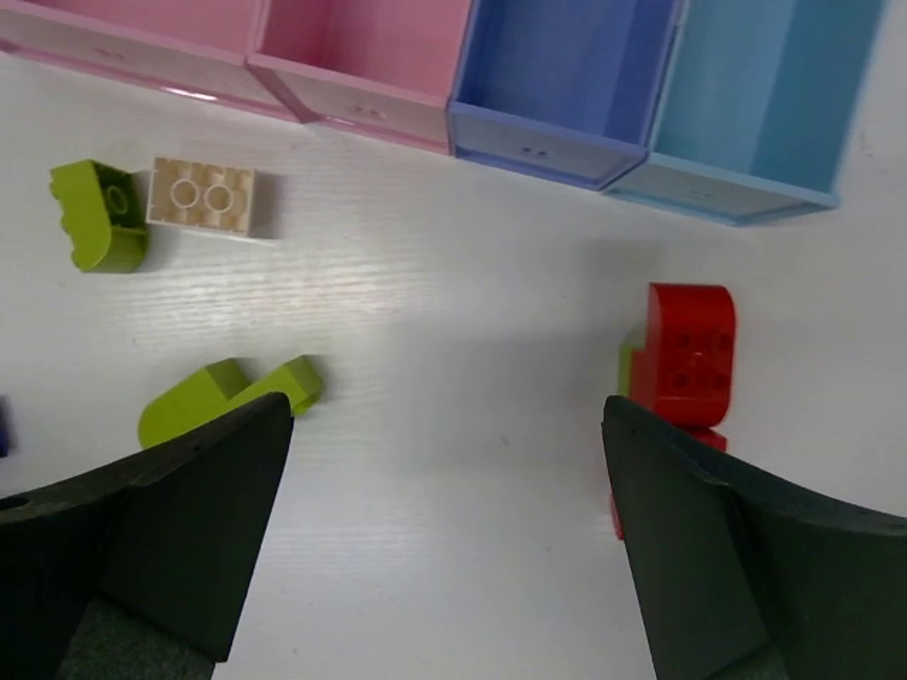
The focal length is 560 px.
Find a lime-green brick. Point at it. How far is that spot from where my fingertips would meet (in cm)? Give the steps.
Where the fingertips would meet: pixel (444, 407), depth ≈ 14.9 cm
Lime-green brick: pixel (95, 194), depth ≈ 24.6 cm
Ahead = object depth − fingertip depth = 24.6 − 14.9 = 9.7 cm
Right of the fingertips ≈ -16.0 cm
Down from the fingertips ≈ -8.2 cm
Total distance = √(ahead² + right² + down²) = √(9.7² + (-16.0)² + (-8.2)²) = 20.4 cm
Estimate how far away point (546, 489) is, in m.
0.29
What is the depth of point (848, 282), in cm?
28.2
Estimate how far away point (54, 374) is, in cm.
28.3
